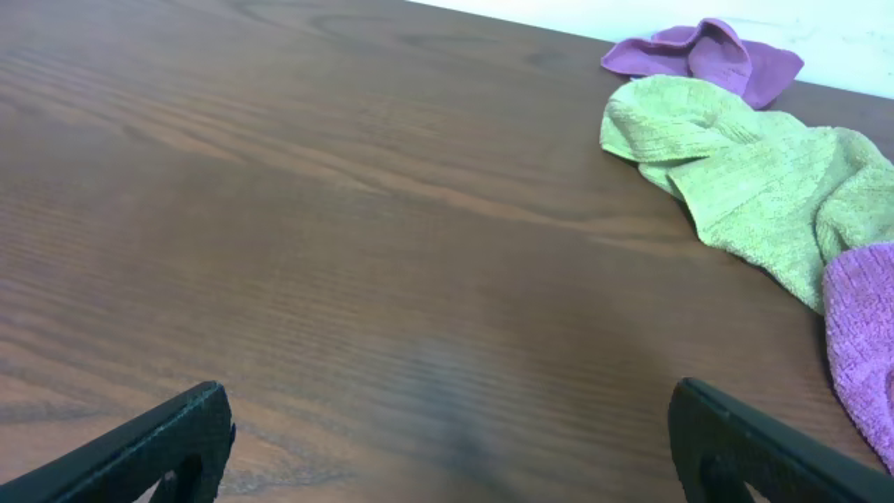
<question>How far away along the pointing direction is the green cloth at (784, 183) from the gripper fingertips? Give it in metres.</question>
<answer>approximately 0.235 metres</answer>
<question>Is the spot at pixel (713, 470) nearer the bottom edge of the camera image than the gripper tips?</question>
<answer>yes</answer>
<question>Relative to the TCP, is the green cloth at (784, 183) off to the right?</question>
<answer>yes</answer>
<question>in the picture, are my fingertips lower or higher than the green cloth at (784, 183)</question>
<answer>lower</answer>
